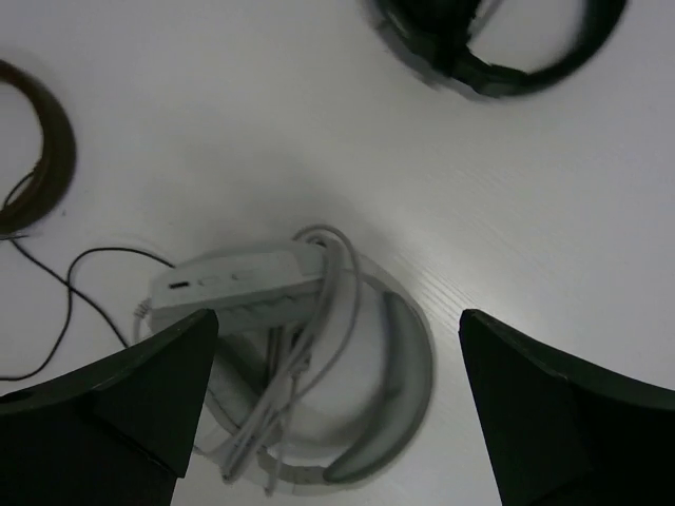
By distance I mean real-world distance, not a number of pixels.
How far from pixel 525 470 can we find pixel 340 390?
0.252 metres

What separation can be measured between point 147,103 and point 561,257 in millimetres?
364

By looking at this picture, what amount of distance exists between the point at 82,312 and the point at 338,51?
12.21 inches

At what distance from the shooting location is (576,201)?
12.85 inches

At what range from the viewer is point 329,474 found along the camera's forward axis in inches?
11.74

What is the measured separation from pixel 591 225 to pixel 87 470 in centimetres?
35.5

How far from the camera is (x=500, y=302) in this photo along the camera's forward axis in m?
0.332

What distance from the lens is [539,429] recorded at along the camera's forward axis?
90 millimetres

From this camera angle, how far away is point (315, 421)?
34.1 cm

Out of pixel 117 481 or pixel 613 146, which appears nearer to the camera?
pixel 117 481

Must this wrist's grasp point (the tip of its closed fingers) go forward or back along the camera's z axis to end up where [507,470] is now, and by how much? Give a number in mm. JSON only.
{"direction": "back", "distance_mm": 41}

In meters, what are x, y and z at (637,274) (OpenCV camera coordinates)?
(0.231, 0.013, 0.324)

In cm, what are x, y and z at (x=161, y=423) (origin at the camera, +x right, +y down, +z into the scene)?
(-4.5, 4.1, 10.2)

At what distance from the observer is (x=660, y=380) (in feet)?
1.065

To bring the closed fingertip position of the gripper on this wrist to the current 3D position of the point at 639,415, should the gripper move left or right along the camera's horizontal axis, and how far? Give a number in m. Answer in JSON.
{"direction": "right", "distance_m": 0.046}

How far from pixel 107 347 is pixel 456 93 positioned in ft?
1.189

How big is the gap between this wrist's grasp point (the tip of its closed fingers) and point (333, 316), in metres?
0.183

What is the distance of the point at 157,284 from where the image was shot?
0.254 meters

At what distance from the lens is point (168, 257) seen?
349 mm

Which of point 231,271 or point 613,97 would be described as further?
point 613,97

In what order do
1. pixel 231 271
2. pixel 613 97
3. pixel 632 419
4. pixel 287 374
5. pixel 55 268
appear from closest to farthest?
pixel 632 419 → pixel 231 271 → pixel 287 374 → pixel 613 97 → pixel 55 268

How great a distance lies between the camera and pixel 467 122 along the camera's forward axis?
1.087 feet

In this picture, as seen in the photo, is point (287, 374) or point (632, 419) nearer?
point (632, 419)

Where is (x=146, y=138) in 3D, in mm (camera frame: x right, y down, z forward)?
(-168, -101, 349)

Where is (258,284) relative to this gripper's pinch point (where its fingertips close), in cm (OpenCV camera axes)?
(-4.7, -0.7, 9.2)

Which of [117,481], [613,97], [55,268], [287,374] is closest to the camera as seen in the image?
[117,481]

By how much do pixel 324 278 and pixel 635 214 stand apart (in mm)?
254
